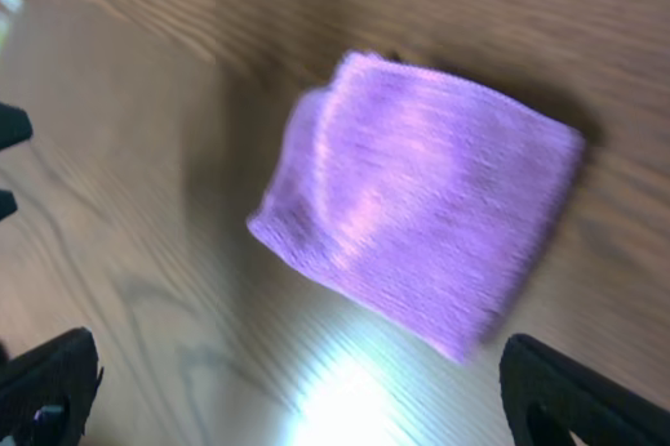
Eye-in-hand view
<question>How should I move, left or right, to get my gripper in line with the purple cloth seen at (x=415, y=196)?</question>
<answer>Right</answer>
<question>What forward distance along the gripper's axis separates the fingertips from the purple cloth (cm)? A rough figure will do.</question>
<answer>13 cm</answer>
